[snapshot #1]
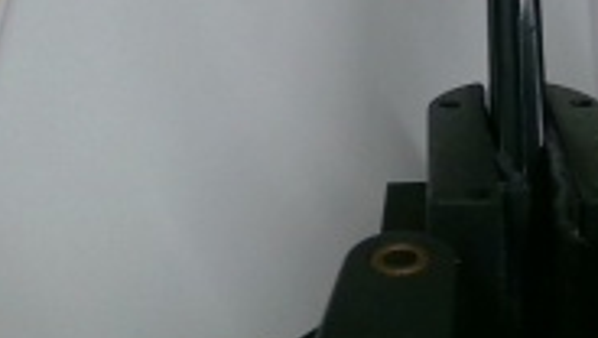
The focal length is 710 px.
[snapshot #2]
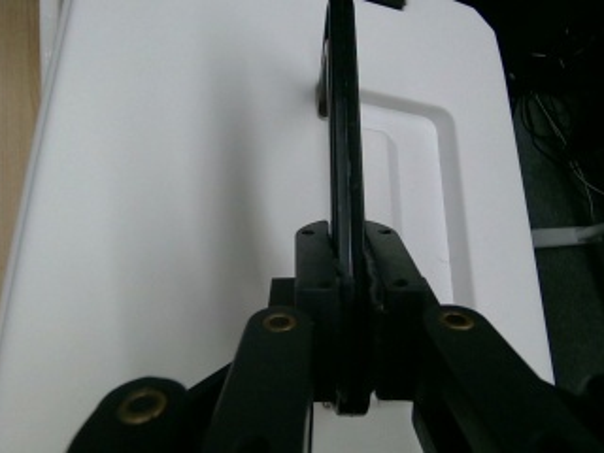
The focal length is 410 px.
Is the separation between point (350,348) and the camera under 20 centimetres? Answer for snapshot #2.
Yes
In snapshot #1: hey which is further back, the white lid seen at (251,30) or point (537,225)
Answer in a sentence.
The farther one is the white lid seen at (251,30).
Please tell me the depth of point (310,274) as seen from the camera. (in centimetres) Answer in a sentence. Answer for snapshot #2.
I'd estimate 8.5 centimetres.
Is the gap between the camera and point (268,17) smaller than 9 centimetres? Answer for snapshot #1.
No
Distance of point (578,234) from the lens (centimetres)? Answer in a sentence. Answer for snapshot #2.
I'd say 147.8 centimetres.
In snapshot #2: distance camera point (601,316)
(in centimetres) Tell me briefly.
Approximately 145.2 centimetres.
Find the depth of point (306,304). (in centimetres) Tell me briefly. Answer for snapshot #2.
Approximately 7.9 centimetres.
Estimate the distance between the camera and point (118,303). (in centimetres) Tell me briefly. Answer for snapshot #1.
About 16.6 centimetres from the camera.
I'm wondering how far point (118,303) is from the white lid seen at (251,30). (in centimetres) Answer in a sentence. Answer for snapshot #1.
They're about 6.8 centimetres apart.
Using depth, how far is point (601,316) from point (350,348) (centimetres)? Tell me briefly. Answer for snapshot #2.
About 176.0 centimetres, straight-line.
